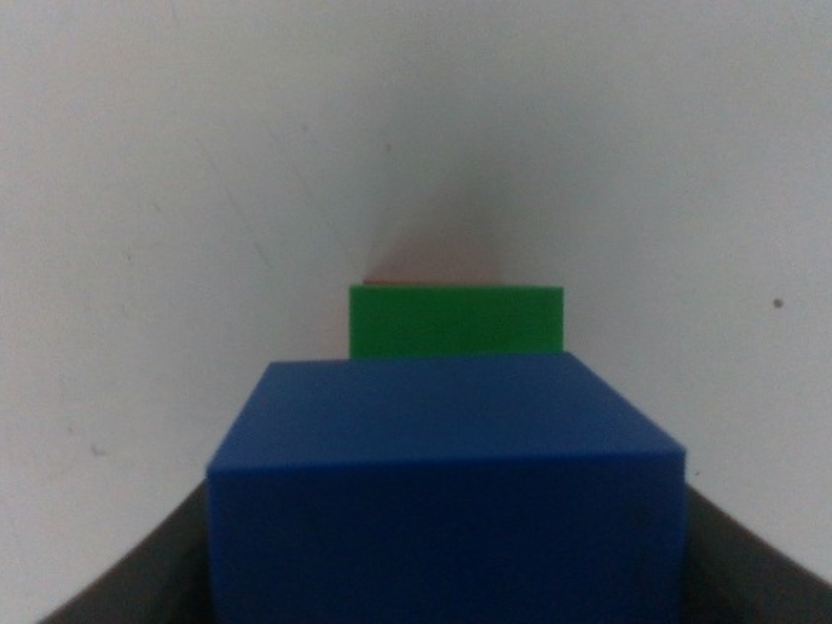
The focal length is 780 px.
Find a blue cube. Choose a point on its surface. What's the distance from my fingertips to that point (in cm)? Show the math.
Where the fingertips would meet: at (442, 504), depth ≈ 11.9 cm
Blue cube: at (446, 487), depth ≈ 10.1 cm
Forward = object depth - fingertip depth = 10.1 - 11.9 = -1.8 cm
Right of the fingertips ≈ 0.0 cm
Down from the fingertips ≈ -0.6 cm
Total distance = √(forward² + right² + down²) = √((-1.8)² + 0.0² + (-0.6)²) = 1.9 cm
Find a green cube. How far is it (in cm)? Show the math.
Position in the image: (415, 319)
Opposite edges: (351, 320), (562, 320)
Size in pixels = 562 - 351 = 211 px
Real size ≈ 4.8 cm
Depth = focal length · real size / size in pixels = 780 · 4.8 / 211 = 17.7 cm
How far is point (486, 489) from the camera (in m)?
0.102
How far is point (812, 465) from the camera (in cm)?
28.2
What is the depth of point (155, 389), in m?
0.278
